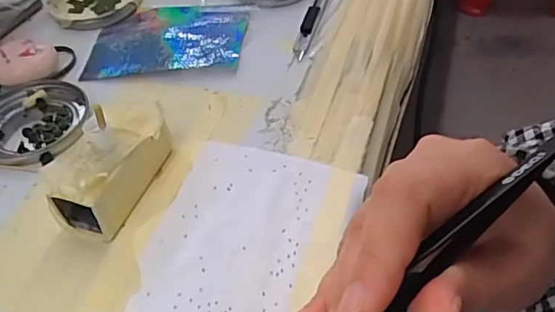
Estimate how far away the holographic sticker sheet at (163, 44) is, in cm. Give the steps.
Edge pixels: (92, 48), (246, 33)
Physical size ≈ 12.7 cm
Size in pixels = √((246 - 92)² + (48 - 33)²) = 155 px
Focal length ≈ 510 px
Depth = focal length × physical size / size in pixels = 510 × 12.7 / 155 = 41.8 cm
